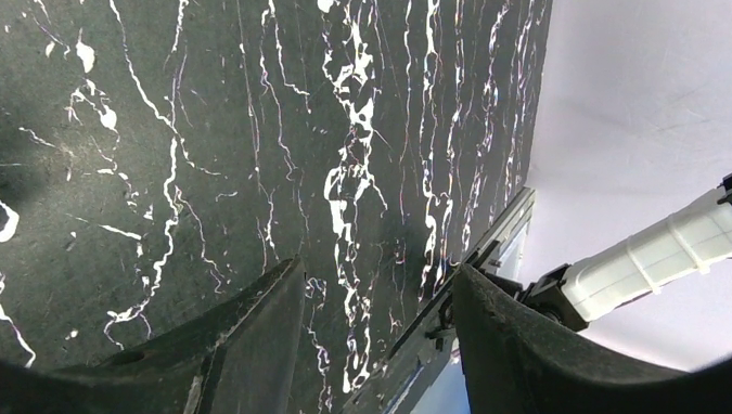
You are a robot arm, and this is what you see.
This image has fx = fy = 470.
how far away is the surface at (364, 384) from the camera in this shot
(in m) The range from the camera to the surface at (364, 384) is 0.419 m.
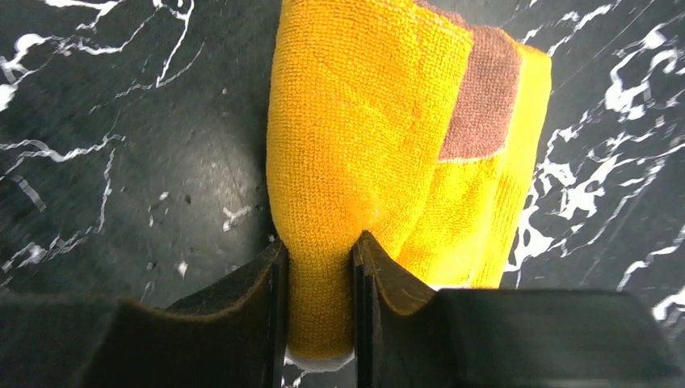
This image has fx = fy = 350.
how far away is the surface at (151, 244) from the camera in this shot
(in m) The range from the camera to the surface at (151, 244) is 0.157 m.
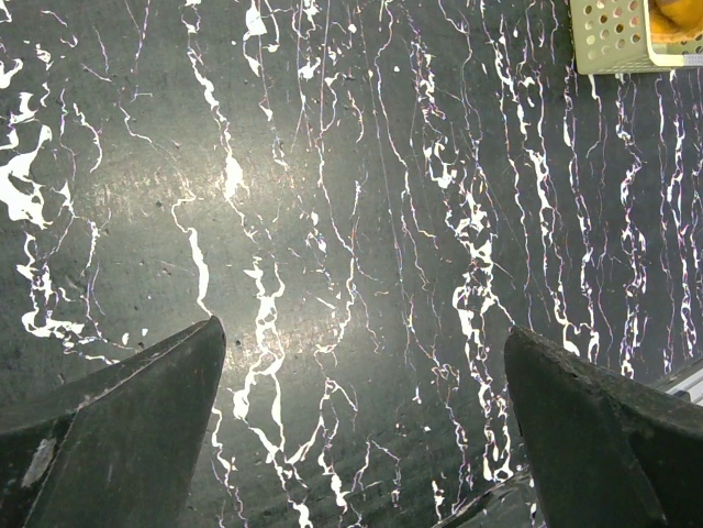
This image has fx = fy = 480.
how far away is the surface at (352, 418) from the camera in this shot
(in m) The range from the camera to the surface at (352, 418) is 0.390 m.
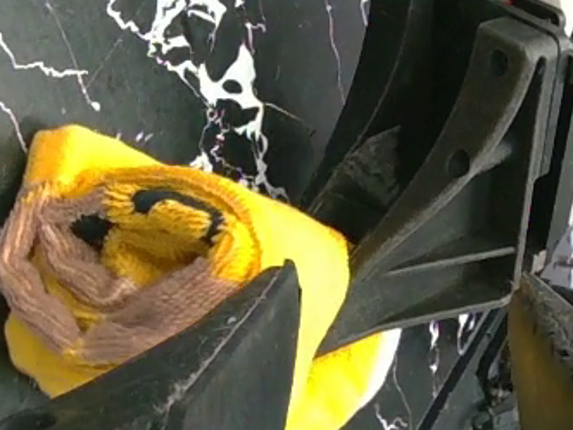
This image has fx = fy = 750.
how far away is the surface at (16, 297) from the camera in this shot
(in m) The range from the camera to the surface at (16, 297) is 0.184 m.
